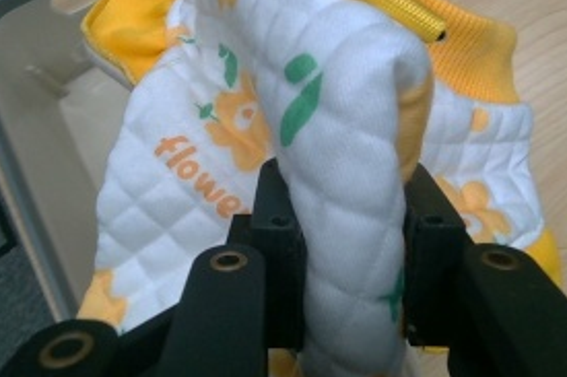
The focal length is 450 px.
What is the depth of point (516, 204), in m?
0.120
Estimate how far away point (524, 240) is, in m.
0.117
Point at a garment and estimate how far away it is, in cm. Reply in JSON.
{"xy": [279, 73], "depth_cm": 8.2}
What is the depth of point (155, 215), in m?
0.122
